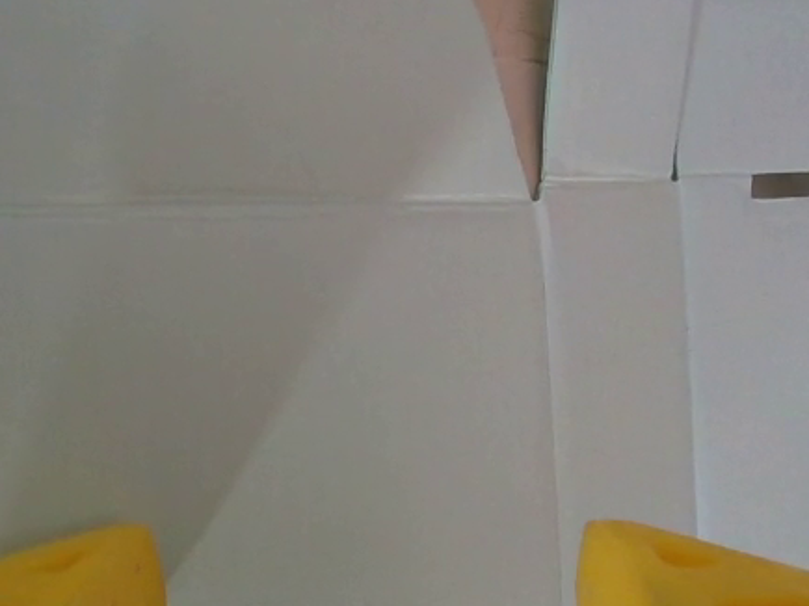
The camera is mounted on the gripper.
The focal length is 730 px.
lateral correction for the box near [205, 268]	left
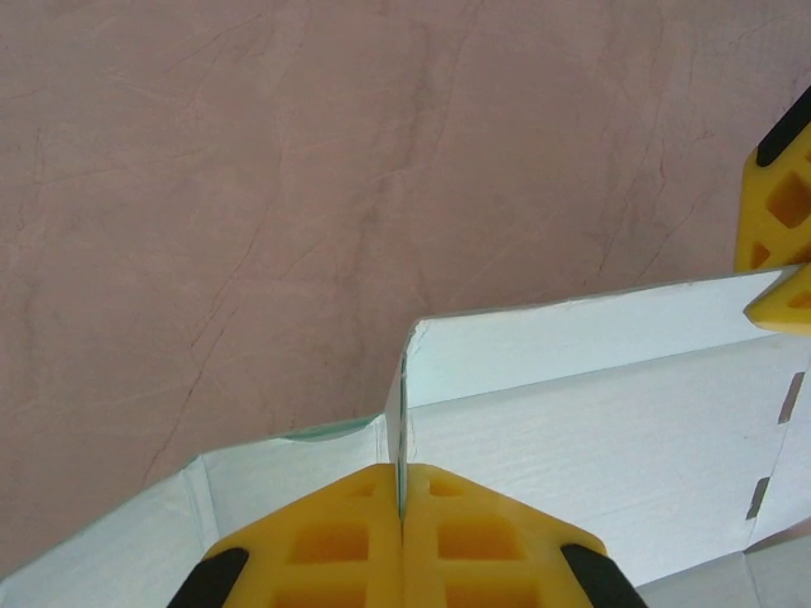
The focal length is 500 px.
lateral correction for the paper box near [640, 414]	right
